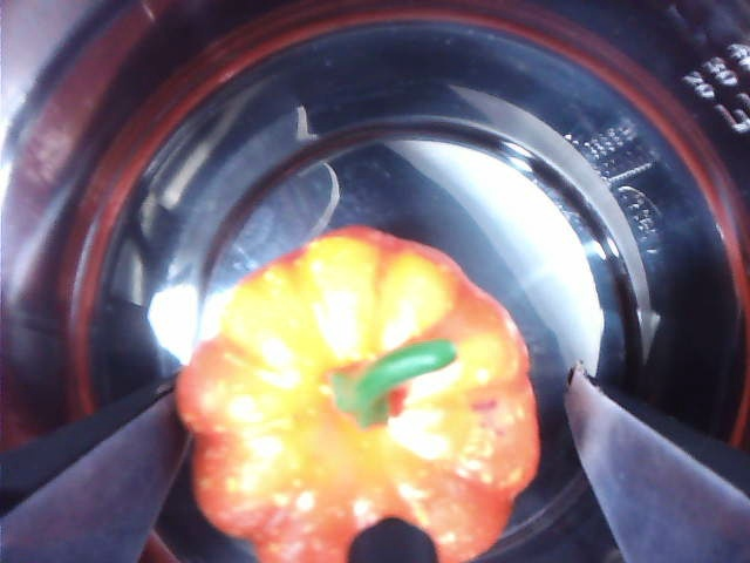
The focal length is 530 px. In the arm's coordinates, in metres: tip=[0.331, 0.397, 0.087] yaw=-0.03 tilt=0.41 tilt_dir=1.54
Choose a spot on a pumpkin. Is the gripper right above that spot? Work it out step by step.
Pumpkin: at (358, 400)
Where the gripper would land: (384, 382)
Error right in the image ≈ -0.005 m
Error up in the image ≈ 0.004 m
Image right, in the arm's axes = (cos(yaw), sin(yaw)) = (cos(-0.03), sin(-0.03)) = (1.000, -0.030)
Image up, in the arm's axes = (-sin(yaw), cos(yaw)) = (0.030, 1.000)
Move = error right × image right + error up × image up = -0.005 × (1.000, -0.030) + 0.004 × (0.030, 1.000) = (-0.005, 0.004) m
Goal = tip + move = (0.331, 0.397) + (-0.005, 0.004) = (0.326, 0.401) m
Distance to move = √((-0.005)² + 0.004²) = 0.006 m
Lined up (within 0.02 m)? 0.006 < 0.02, so yes
